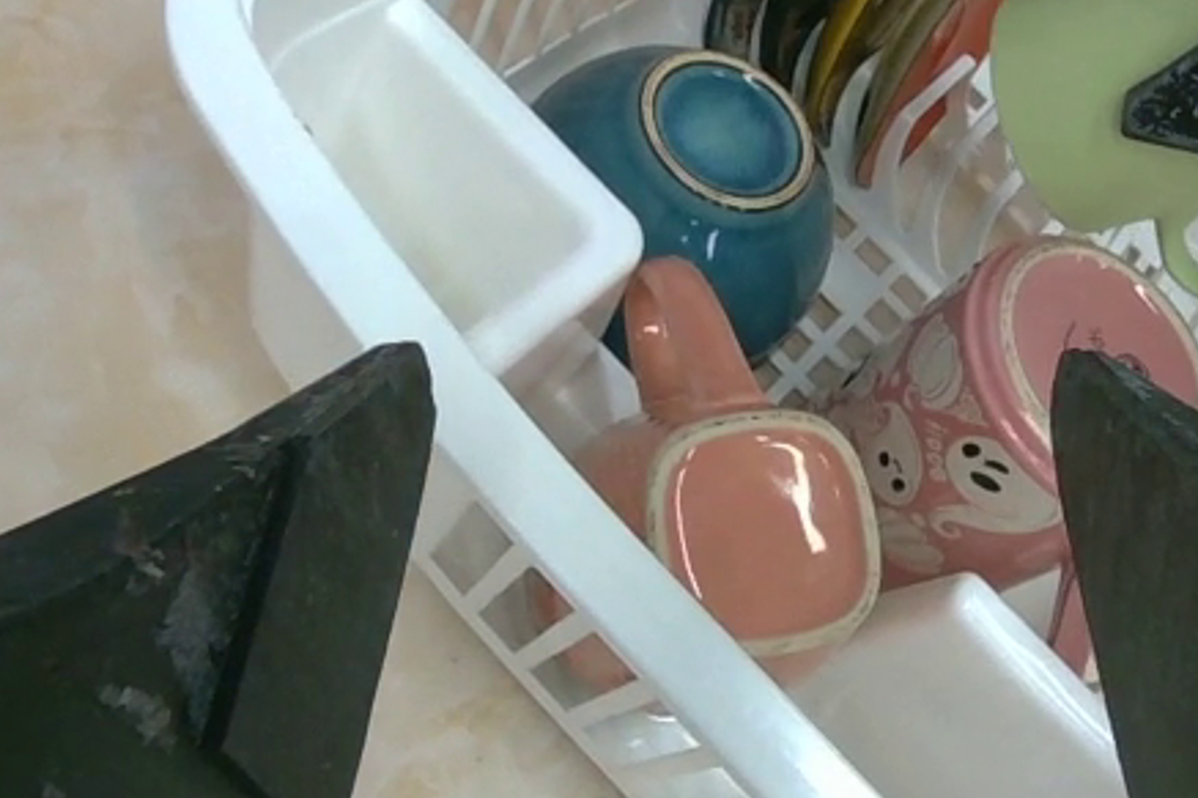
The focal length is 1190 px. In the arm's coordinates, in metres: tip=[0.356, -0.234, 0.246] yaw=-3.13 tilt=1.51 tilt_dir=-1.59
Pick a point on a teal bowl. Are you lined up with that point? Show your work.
Teal bowl: at (703, 174)
Going straight down, the gripper lands at: (534, 591)
Gap right in the picture ≈ 0.056 m
Gap up in the picture ≈ 0.157 m
Picture right, in the arm's axes = (cos(yaw), sin(yaw)) = (cos(-3.13), sin(-3.13)) = (-1.000, -0.012)
Picture up, in the arm's axes = (-sin(yaw), cos(yaw)) = (0.012, -1.000)
Move = gap right * picture right + gap up * picture up = 0.056 * (-1.000, -0.012) + 0.157 * (0.012, -1.000) = (-0.054, -0.158) m
Target = tip + move = (0.356, -0.234) + (-0.054, -0.158) = (0.302, -0.392) m
Length of the move = sqrt((-0.054)^2 + (-0.158)^2) = 0.167 m
Lined up (within 0.02 m)? 0.167 >= 0.02, so no
